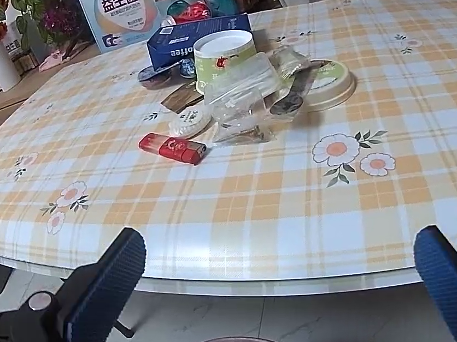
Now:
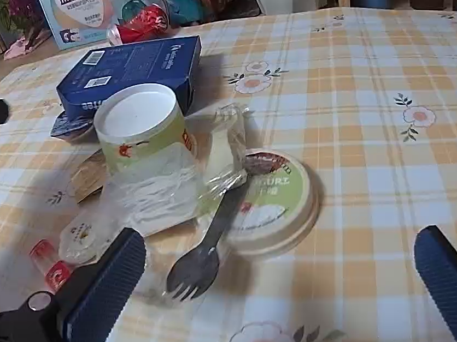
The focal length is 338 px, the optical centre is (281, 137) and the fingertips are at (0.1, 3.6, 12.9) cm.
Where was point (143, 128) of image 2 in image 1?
[234, 47]
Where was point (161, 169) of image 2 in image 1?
[246, 73]
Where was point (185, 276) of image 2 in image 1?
[283, 105]
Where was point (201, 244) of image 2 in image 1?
[287, 95]
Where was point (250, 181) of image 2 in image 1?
[310, 69]
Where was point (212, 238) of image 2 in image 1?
[295, 90]
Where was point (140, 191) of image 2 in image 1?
[232, 88]
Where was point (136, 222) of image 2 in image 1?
[233, 103]
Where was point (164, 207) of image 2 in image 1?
[252, 92]
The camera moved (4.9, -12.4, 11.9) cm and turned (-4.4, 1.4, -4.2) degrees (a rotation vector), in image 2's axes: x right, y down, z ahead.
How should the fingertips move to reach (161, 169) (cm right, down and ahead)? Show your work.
In image 1: (246, 73)
Lens distortion: small
With the camera's turn undone = (246, 73) rotated by (4.4, -1.4, 4.2) degrees = (243, 43)
Disparity in y = 43 - 169 = -126 px
Pixels from centre = 43 - 137 = -94 px
Depth = (focal length × move down - pixels from centre × move ahead) / disparity = (338 × (-12.4) - (-94) × 11.9) / (-126) = (-4191.2 - (-1118.6)) / (-126) = -3072.6 / (-126) = 24.4 cm
Right of the camera ≈ -9.1 cm
Down from the camera ≈ 2.4 cm
Offset = (right, down, depth) - fingertips = (-9.1, 2.4, 24.4) - (0.1, 3.6, 12.9) = (-9.2, -1.2, 11.5) cm
Between the fingers? no
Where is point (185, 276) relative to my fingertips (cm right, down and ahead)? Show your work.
In image 1: (283, 105)
Lens distortion: too large to triangulate
Estimated depth ≈ 16.4 cm
Right of the camera ≈ -5.1 cm
Down from the camera ≈ 7.4 cm
Offset = (right, down, depth) - fingertips = (-5.1, 7.4, 16.4) - (0.1, 3.6, 12.9) = (-5.2, 3.8, 3.5) cm
Between the fingers? no
